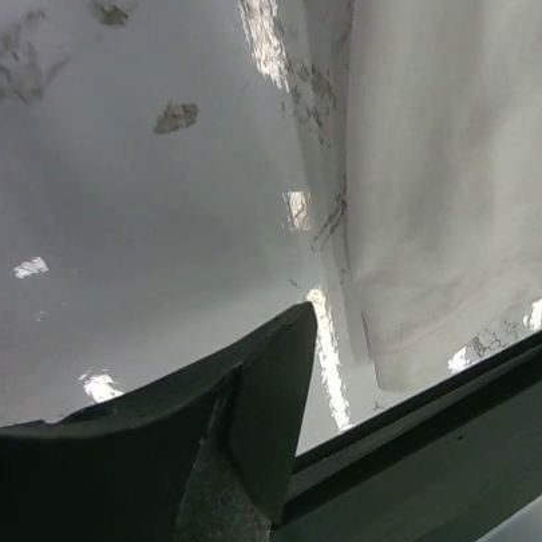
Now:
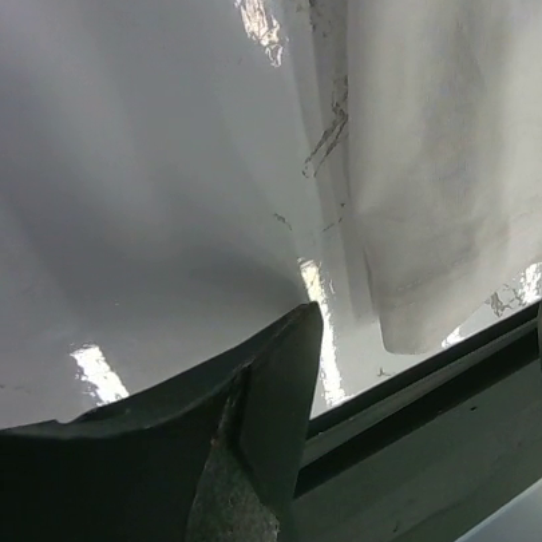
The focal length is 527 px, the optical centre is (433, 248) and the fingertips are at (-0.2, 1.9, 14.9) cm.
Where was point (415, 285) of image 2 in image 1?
[404, 334]
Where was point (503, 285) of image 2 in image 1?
[484, 330]
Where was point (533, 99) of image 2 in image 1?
[499, 184]
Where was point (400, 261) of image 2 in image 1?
[392, 315]
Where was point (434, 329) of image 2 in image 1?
[421, 370]
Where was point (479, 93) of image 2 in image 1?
[454, 183]
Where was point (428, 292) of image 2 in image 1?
[415, 339]
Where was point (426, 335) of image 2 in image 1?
[414, 375]
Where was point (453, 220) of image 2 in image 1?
[436, 280]
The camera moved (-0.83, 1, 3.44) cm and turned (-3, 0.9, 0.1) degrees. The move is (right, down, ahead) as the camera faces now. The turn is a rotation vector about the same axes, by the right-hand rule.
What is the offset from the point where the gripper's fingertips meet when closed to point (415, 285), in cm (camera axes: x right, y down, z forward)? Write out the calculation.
Match in image 1: (404, 334)
Lens distortion: small
Corrected for the turn = (404, 334) rotated by (3, -0.9, -0.1) degrees = (396, 306)
Shift in y = 306 - 285 = 21 px
Pixels from centre = 306 - 248 = 58 px
Depth = (focal length × move down - pixels from centre × move ahead) / shift = (527 × 1 - 58 × 3.44) / 21 = (527 - 199.52) / 21 = 327.48 / 21 = 15.6 cm
Right of the camera = (x - centre x) × depth / focal length = (415 - 433) × 15.6 / 527 = -0.5 cm
Down from the camera = (y - centre y) × depth / focal length = (285 - 248) × 15.6 / 527 = 1.1 cm
Offset = (right, down, depth) - fingertips = (-0.5, 1.1, 15.6) - (-0.2, 1.9, 14.9) = (-0.3, -0.8, 0.7) cm
Would the fingertips close on that exact spot? maybe
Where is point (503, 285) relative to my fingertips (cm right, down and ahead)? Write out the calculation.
Match in image 1: (484, 330)
Lens distortion: small
Corrected for the turn = (484, 330) rotated by (3, -0.9, -0.1) degrees = (475, 302)
Shift in x = 475 - 503 = -28 px
Pixels from centre = 475 - 433 = 42 px
Depth = (focal length × move right - pixels from centre × move ahead) / shift = (527 × (-0.83) - 42 × 3.44) / (-28) = (-437.41 - 144.48) / (-28) = -581.89 / (-28) = 20.8 cm
Right of the camera = (x - centre x) × depth / focal length = (503 - 433) × 20.8 / 527 = 2.8 cm
Down from the camera = (y - centre y) × depth / focal length = (285 - 248) × 20.8 / 527 = 1.5 cm
Offset = (right, down, depth) - fingertips = (2.8, 1.5, 20.8) - (-0.2, 1.9, 14.9) = (3.0, -0.4, 5.9) cm
Would the fingertips close on that exact spot? no
